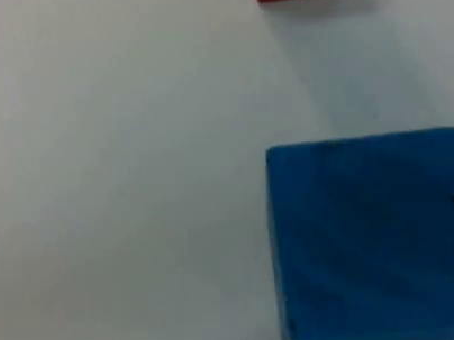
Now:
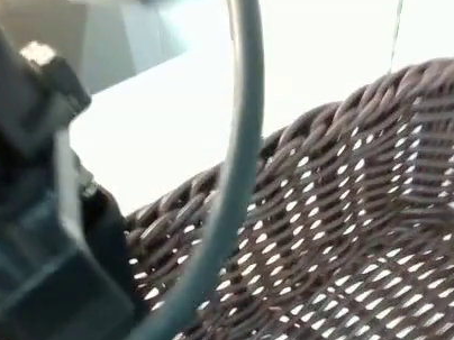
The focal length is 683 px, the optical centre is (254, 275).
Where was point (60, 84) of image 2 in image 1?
out of view
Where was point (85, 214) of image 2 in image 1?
out of view
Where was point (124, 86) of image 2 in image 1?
out of view
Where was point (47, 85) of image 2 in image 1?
out of view
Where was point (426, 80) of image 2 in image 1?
out of view
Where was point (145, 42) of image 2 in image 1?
out of view
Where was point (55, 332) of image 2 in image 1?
out of view
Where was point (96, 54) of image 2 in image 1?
out of view
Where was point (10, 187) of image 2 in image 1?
out of view
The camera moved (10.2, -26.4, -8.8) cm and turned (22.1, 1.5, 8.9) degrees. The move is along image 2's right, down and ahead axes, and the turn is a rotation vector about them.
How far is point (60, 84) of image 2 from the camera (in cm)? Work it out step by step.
Same point in image 1: out of view, so can't triangulate
Depth by eye ≈ 19.3 cm
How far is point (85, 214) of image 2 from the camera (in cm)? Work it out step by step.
Same point in image 1: out of view, so can't triangulate
Depth by eye ≈ 20.0 cm
